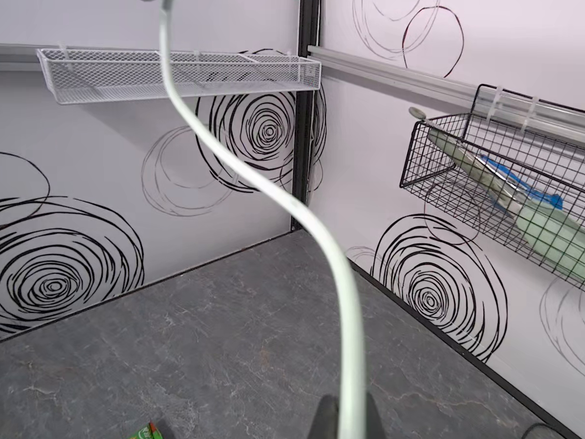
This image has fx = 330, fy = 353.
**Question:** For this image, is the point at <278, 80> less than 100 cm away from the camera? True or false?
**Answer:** True.

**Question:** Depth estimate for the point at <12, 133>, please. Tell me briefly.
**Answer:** About 56.1 cm from the camera.

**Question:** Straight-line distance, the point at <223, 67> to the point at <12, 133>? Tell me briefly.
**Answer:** Somewhere around 32.8 cm.

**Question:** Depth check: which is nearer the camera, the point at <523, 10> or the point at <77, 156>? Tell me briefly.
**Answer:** The closer one is the point at <523, 10>.

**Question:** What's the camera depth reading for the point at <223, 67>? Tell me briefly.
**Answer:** About 63.6 cm from the camera.

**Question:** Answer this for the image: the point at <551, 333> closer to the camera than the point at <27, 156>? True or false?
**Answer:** True.

